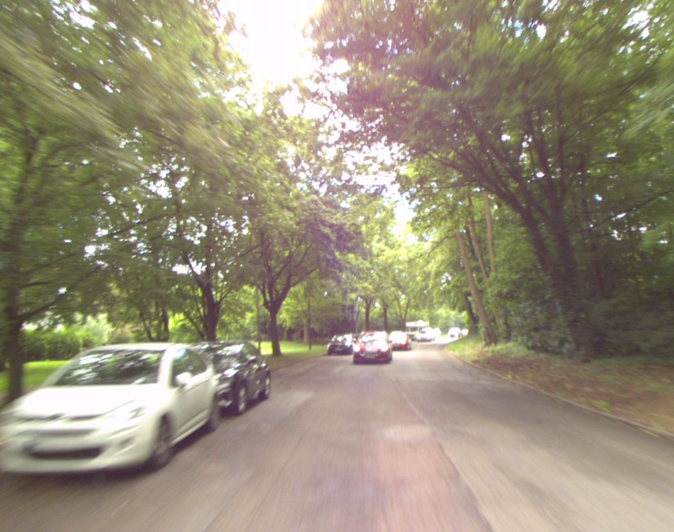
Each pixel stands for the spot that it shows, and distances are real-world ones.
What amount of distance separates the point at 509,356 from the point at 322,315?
77.0 ft

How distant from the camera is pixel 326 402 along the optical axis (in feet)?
40.6

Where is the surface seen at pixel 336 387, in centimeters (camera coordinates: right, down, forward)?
(3, 387, 1563)

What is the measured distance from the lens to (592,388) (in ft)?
37.5

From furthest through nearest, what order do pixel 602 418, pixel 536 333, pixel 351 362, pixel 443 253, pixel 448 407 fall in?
pixel 443 253 → pixel 351 362 → pixel 536 333 → pixel 448 407 → pixel 602 418

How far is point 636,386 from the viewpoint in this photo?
34.8 ft

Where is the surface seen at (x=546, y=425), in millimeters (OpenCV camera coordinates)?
(3736, 2813, 8450)

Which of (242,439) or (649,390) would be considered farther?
(649,390)

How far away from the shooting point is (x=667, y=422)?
7732 millimetres

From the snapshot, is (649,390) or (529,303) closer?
(649,390)

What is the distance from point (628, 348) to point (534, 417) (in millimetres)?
5649

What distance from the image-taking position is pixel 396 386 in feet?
52.9

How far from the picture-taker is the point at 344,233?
21.9 m

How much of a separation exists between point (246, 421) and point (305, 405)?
2223 millimetres

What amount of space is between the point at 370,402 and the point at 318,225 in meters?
10.1

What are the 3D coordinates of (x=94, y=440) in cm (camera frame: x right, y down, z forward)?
(-249, 181, 514)

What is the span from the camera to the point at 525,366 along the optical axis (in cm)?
1714

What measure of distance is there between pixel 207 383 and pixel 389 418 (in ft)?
12.0

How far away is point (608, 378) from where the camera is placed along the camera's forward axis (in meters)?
12.1

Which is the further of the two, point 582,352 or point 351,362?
point 351,362

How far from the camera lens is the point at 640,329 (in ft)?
42.3

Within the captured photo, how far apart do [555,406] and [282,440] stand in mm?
6383

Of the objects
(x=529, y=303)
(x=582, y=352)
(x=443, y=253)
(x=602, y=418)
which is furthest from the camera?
(x=443, y=253)
